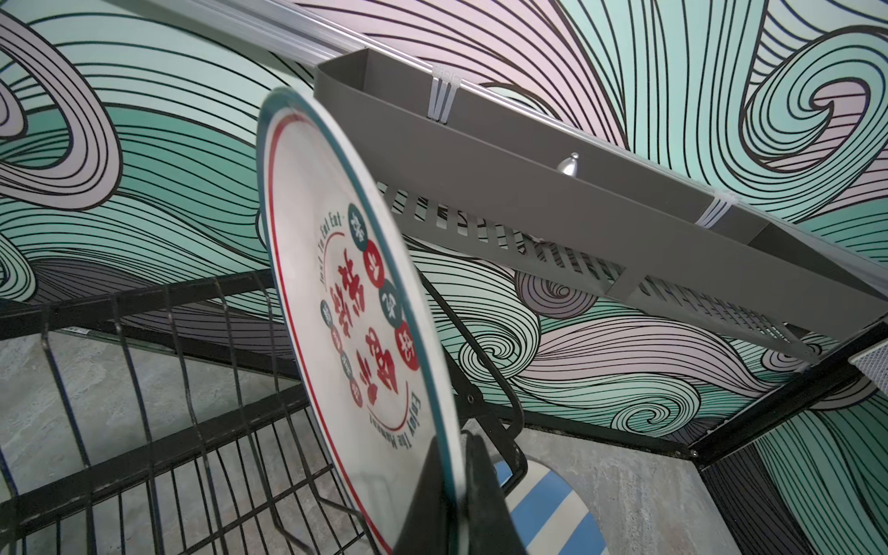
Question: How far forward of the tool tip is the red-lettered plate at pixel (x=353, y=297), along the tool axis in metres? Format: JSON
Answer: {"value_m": 0.057}

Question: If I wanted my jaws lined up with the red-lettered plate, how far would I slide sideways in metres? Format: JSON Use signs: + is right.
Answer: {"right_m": -0.044}

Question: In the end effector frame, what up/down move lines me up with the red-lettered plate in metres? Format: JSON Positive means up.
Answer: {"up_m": 0.017}

